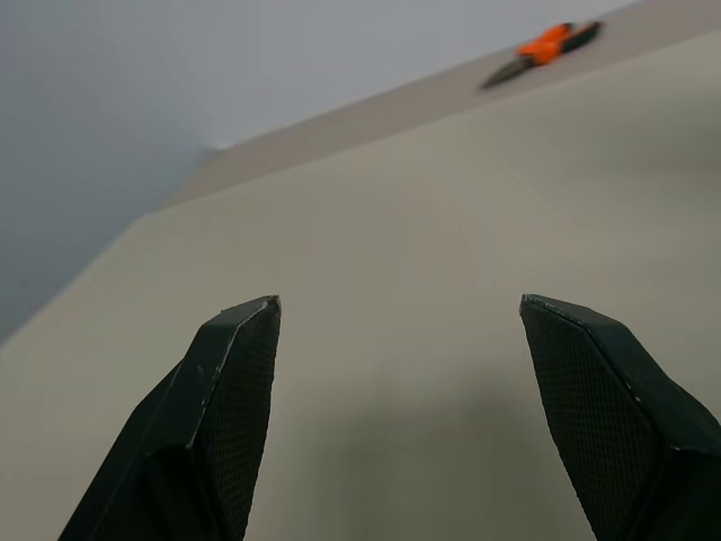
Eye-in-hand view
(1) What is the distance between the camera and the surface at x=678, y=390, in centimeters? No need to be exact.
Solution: ~6 cm.
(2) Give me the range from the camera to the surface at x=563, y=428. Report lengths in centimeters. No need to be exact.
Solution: ~8 cm.
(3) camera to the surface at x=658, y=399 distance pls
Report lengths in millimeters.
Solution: ~62 mm.
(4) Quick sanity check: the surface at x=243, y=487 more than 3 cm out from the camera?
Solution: Yes.
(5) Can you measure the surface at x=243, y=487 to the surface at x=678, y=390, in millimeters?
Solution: ~68 mm.
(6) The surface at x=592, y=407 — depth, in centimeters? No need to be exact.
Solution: ~7 cm.
